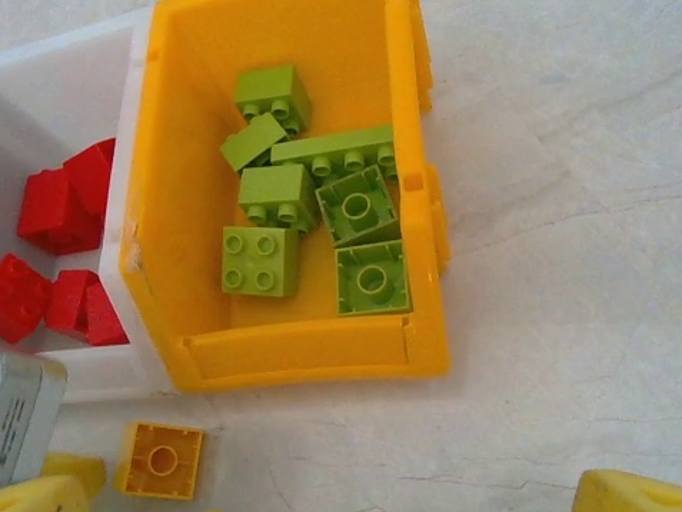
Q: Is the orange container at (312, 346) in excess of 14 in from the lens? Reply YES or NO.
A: NO
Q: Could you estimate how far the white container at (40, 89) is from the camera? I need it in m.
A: approx. 0.297 m
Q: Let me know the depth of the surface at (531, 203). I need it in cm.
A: approx. 26.3 cm
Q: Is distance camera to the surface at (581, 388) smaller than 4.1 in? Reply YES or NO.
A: NO
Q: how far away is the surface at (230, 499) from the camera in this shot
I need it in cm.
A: approx. 24.9 cm
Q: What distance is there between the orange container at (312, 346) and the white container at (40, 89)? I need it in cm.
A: approx. 20.8 cm
